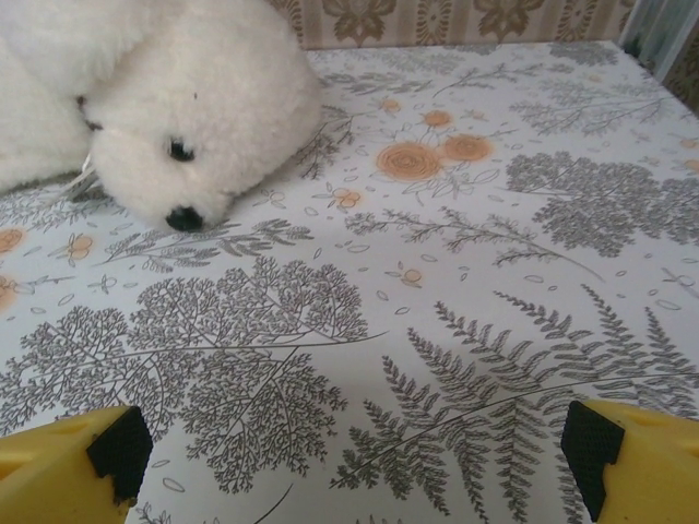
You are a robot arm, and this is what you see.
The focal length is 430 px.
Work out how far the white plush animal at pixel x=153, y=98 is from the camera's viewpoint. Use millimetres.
Somewhere near 178 millimetres.
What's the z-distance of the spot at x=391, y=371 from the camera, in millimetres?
Around 176 millimetres.
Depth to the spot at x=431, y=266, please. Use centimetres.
The camera is 21.3 centimetres from the spot at x=431, y=266.
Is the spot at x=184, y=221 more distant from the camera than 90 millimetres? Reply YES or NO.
YES
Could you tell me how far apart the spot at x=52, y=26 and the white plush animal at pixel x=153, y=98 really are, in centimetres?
~4.0 centimetres
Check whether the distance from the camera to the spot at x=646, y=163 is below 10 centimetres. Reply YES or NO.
NO
